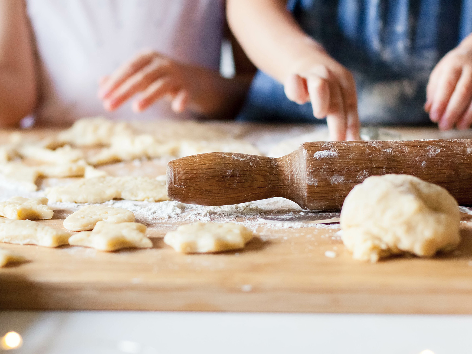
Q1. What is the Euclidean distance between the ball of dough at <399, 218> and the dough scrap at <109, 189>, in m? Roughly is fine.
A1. 0.25 m

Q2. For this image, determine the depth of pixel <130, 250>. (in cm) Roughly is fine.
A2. 55 cm

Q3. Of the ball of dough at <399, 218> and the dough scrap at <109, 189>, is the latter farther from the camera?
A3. yes

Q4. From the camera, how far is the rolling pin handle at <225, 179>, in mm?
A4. 586 mm

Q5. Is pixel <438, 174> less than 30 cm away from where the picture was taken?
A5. no

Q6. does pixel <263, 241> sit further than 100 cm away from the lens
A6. no

